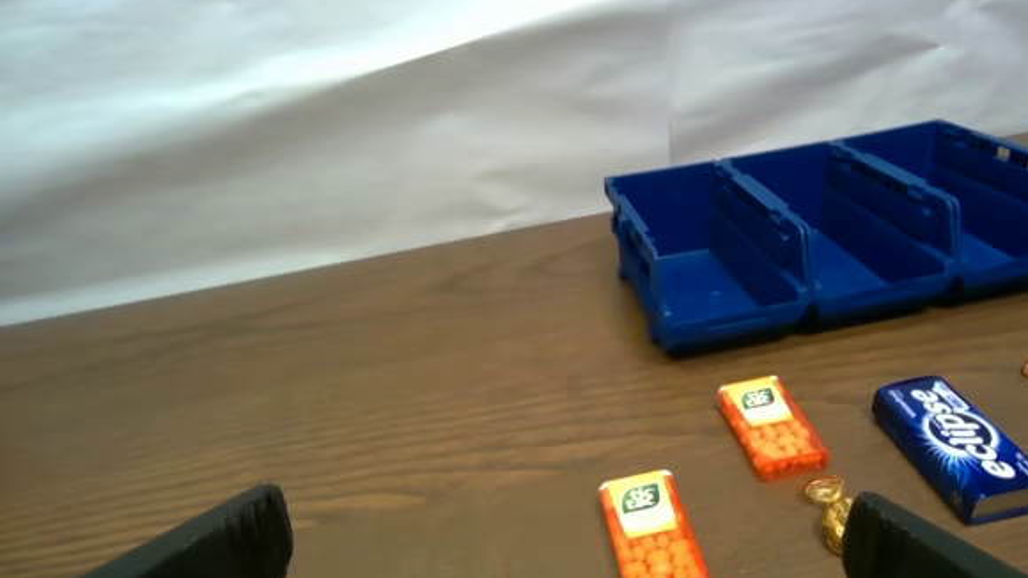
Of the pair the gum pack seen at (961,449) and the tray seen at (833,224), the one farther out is the tray.
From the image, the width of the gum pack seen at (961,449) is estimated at 0.04 meters.
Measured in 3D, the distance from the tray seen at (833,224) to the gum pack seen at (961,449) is 0.26 meters.
